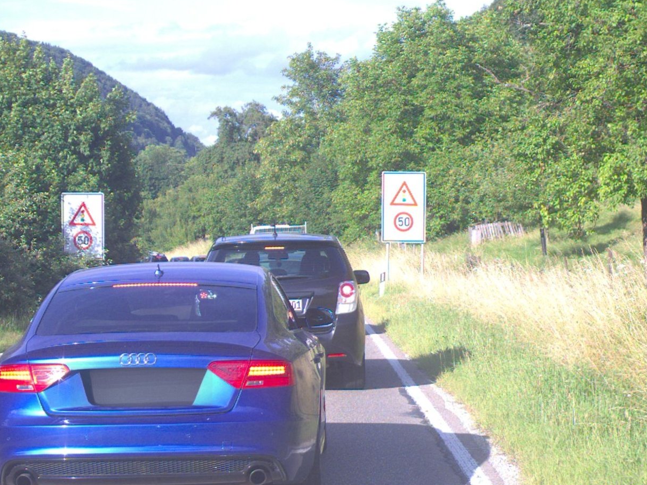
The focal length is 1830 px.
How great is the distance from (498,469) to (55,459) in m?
3.97

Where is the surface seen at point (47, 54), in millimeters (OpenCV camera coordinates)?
(-9411, -6368, 62490)

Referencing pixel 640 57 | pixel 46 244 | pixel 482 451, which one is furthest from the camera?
pixel 46 244

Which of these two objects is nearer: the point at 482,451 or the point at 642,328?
the point at 482,451

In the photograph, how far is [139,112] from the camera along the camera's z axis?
207ft

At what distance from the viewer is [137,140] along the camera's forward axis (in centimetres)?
6182

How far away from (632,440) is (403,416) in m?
3.72

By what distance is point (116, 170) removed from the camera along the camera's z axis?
60976mm

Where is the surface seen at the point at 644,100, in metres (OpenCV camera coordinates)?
(4.48, -1.97, 25.50)

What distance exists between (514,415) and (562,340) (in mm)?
4699

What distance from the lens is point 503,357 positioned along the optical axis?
66.5 ft

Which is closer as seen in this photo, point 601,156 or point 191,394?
point 191,394

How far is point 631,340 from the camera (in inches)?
691

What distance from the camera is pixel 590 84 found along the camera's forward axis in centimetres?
2557

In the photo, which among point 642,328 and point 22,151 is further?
point 22,151

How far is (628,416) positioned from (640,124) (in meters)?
12.1

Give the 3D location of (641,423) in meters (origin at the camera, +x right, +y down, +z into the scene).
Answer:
(2.27, 1.29, 13.01)

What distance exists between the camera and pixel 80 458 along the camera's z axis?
9072 millimetres

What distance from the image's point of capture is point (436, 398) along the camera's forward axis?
57.4 feet

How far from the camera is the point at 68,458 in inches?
358

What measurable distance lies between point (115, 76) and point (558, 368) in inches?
1830

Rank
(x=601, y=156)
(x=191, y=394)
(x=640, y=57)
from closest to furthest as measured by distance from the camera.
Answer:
1. (x=191, y=394)
2. (x=640, y=57)
3. (x=601, y=156)

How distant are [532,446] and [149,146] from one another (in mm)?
50230
